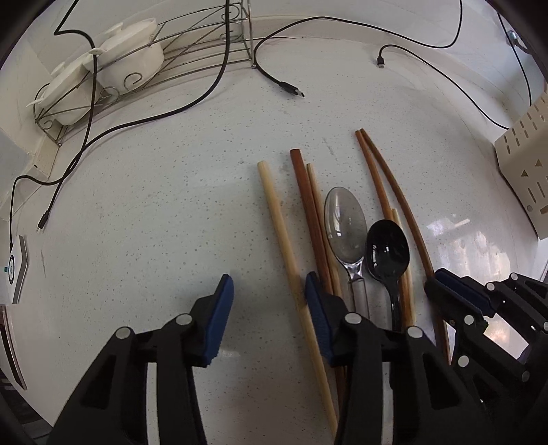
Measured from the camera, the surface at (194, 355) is 2.4 in away.
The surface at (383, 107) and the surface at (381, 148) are 2.6 in apart.
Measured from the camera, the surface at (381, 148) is 6.2 in away.
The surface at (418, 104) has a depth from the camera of 7.0 in.
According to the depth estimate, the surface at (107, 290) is 4.9 in from the camera.
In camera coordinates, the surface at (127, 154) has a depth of 6.2 in.
